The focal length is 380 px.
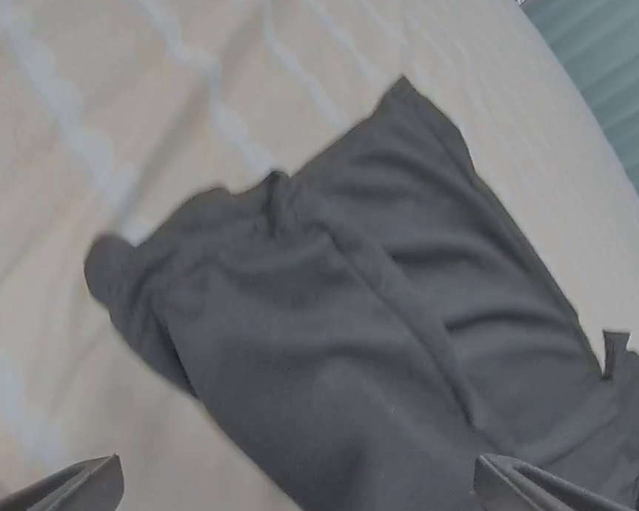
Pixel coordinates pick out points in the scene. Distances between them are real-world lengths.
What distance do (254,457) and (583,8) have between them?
171.3 cm

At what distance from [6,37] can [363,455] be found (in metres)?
0.254

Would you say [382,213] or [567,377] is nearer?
[382,213]

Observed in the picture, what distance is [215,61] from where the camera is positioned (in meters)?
0.189

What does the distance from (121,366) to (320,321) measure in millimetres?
83

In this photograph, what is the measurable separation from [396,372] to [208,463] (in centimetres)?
9.6

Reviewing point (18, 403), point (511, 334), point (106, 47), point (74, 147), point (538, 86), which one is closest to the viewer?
point (18, 403)

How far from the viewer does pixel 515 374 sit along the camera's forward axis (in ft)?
0.816

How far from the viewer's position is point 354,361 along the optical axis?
167 millimetres

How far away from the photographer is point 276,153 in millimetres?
204

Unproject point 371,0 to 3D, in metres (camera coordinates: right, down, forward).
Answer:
(0.055, -0.260, 0.351)

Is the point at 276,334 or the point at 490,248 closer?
the point at 276,334

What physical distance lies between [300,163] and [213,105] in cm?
5.7

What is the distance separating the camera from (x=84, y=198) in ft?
0.442

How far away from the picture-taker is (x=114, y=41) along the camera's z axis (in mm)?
167

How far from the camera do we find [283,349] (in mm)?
150

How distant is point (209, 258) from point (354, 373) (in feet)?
0.260

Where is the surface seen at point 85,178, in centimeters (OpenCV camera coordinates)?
(-9.4, -3.2, 13.8)

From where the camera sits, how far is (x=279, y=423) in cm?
14.1

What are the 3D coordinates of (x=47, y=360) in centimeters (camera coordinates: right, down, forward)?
(-9.5, 3.6, 11.2)

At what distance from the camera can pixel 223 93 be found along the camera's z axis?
0.648 ft

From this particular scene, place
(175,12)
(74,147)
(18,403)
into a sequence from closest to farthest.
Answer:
1. (18,403)
2. (74,147)
3. (175,12)

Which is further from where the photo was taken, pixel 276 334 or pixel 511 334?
pixel 511 334
